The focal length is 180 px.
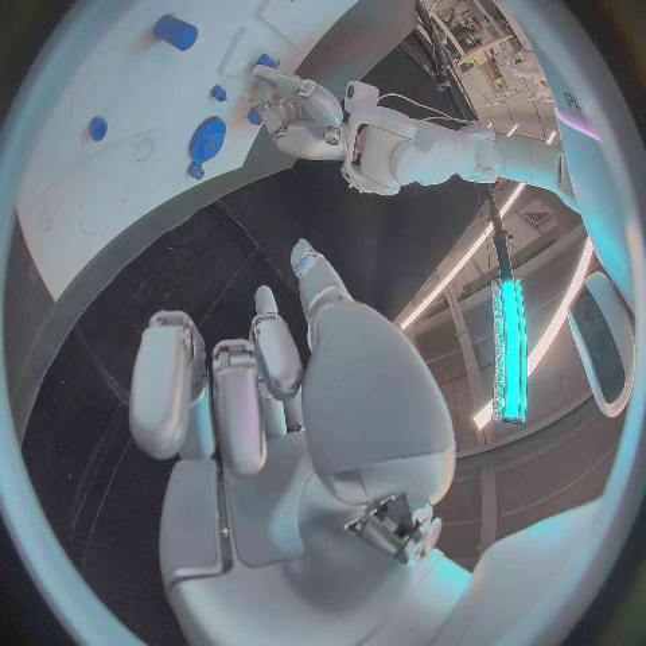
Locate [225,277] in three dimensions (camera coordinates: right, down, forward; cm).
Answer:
(-43.4, -16.8, 79.2)

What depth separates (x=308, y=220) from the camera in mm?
958

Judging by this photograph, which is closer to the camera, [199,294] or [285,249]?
[199,294]

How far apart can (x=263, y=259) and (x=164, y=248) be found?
521mm

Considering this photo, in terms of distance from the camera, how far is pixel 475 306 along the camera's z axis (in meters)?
2.266

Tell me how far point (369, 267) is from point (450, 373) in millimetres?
2266

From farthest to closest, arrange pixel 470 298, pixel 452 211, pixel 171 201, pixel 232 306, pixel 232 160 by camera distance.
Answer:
1. pixel 470 298
2. pixel 452 211
3. pixel 232 306
4. pixel 232 160
5. pixel 171 201

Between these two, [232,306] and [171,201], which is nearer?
[171,201]

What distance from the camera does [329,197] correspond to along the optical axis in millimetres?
907

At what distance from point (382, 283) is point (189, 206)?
120.3 cm

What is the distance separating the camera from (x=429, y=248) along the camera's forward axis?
3.698 feet

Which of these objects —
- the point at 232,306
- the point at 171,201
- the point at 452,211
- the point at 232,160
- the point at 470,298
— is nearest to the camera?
the point at 171,201

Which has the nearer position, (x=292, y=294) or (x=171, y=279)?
(x=171, y=279)

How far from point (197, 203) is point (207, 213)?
1.828ft

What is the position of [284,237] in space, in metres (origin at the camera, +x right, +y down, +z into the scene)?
(-0.184, -0.385, 0.984)

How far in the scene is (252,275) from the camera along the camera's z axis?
90.9 centimetres

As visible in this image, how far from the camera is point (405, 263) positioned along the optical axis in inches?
46.22

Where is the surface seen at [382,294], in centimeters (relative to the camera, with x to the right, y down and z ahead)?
(48.5, -16.6, 128.6)

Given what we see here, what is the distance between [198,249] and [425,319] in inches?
129.71

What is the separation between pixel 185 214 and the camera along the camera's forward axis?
0.275 meters

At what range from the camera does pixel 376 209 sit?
96.9 cm

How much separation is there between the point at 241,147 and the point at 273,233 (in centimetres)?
68.8

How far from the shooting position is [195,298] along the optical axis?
675 mm
